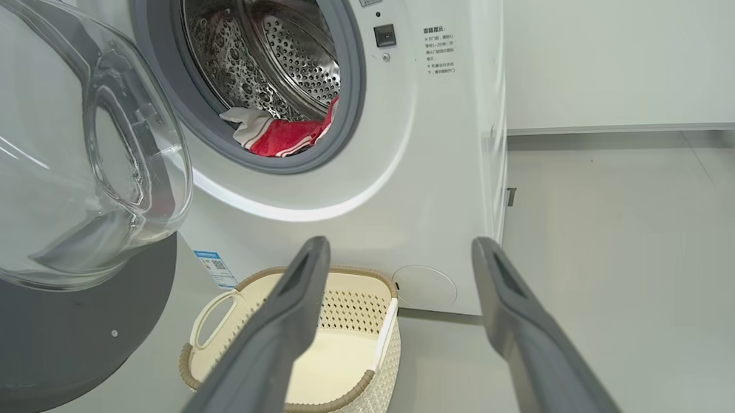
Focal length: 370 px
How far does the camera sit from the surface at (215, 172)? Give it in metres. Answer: 0.600 metres.
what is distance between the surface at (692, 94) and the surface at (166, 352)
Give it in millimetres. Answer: 1243 millimetres.
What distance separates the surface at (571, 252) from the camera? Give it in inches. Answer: 25.7 inches.
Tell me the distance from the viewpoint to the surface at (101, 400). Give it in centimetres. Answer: 60.5 centimetres.
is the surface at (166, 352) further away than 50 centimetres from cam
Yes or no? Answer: Yes.
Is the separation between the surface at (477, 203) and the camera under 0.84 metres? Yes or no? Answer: Yes.
